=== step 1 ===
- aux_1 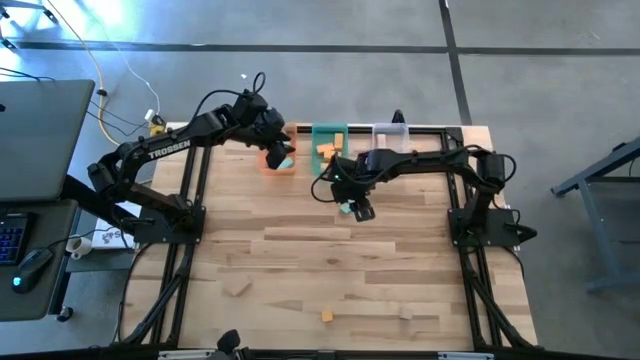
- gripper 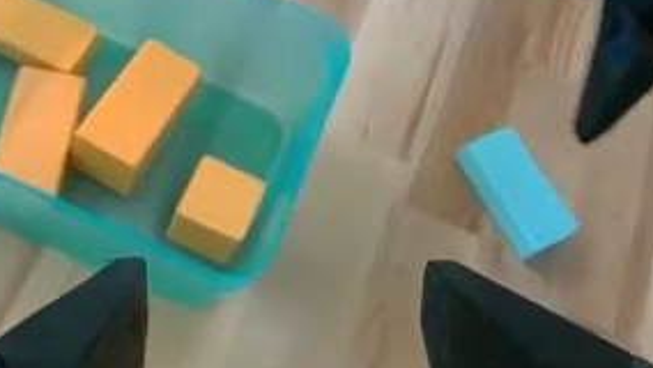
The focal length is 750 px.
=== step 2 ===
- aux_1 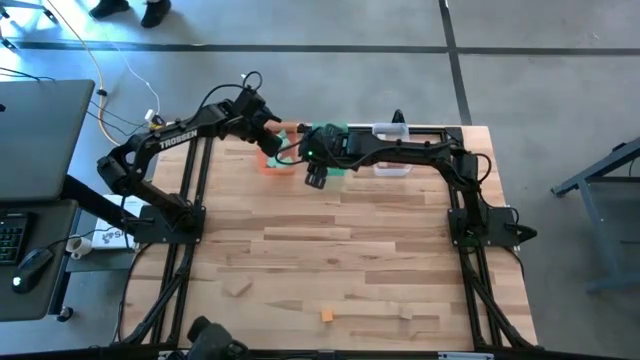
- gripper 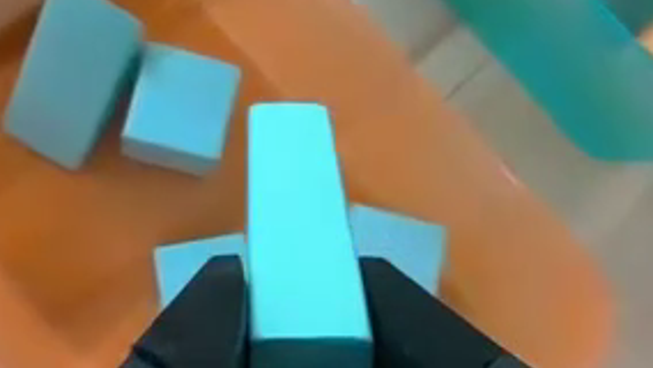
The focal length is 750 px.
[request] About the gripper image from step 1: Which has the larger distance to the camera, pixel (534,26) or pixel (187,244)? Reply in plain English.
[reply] Pixel (534,26) is deeper.
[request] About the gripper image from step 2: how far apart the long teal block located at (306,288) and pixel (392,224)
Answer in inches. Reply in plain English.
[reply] Roughly 5.3 inches in a straight line.
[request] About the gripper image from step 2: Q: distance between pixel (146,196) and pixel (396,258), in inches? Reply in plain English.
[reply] Close to 3.3 inches.
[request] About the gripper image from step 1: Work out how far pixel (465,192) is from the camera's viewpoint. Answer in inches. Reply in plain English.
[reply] Around 14.8 inches.
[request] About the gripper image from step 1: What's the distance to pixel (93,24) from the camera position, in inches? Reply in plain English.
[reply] Maybe 13.5 inches.
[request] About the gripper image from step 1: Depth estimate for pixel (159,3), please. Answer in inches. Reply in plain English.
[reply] Pixel (159,3) sits about 13.1 inches away.
